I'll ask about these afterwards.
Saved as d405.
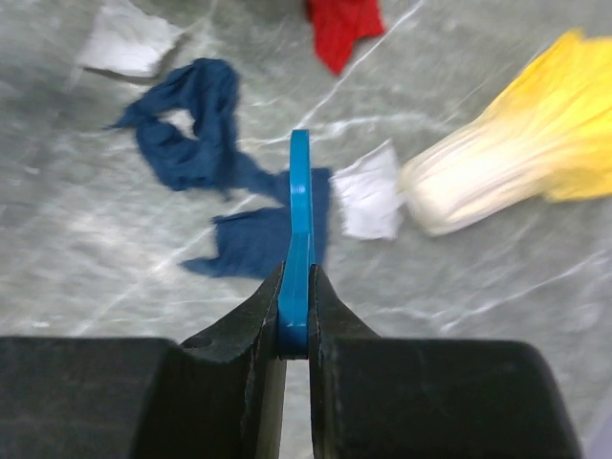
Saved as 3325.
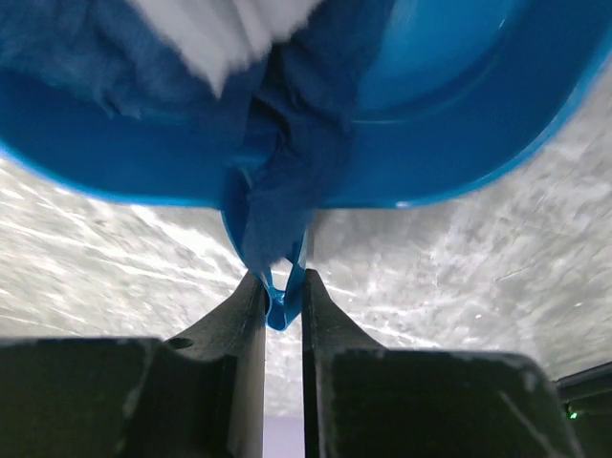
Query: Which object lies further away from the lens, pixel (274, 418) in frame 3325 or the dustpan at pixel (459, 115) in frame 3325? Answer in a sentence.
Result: It would be pixel (274, 418) in frame 3325.
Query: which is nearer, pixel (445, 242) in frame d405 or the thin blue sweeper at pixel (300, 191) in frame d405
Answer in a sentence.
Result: The thin blue sweeper at pixel (300, 191) in frame d405 is closer.
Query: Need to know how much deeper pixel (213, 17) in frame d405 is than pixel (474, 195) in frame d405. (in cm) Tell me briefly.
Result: Something like 5.7 cm.
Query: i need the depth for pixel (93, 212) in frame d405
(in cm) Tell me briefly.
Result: Close to 34.5 cm.
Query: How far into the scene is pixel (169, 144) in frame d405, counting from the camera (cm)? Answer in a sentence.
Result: Pixel (169, 144) in frame d405 sits about 33.0 cm away.
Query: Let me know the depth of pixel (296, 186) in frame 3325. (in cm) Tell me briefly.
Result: About 9.0 cm.
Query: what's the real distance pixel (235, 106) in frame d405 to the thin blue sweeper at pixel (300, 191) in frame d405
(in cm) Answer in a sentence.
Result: My estimate is 21.9 cm.
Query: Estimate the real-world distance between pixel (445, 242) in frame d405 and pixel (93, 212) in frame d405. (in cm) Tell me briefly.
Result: About 33.0 cm.
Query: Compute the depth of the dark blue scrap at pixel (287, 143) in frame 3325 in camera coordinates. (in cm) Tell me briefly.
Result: Roughly 8.9 cm from the viewpoint.
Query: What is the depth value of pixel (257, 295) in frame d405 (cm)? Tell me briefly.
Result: Close to 10.6 cm.
